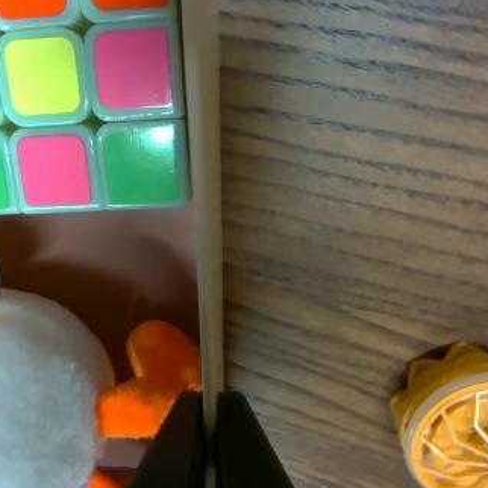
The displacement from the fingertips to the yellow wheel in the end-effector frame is 88 millimetres to the right, 47 millimetres down and 43 millimetres forward.
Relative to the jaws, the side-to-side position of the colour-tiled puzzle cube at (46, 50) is 33 millimetres to the left.
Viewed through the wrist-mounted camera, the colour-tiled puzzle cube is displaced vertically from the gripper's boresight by 64 millimetres up.
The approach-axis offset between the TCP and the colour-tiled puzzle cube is 37 millimetres.
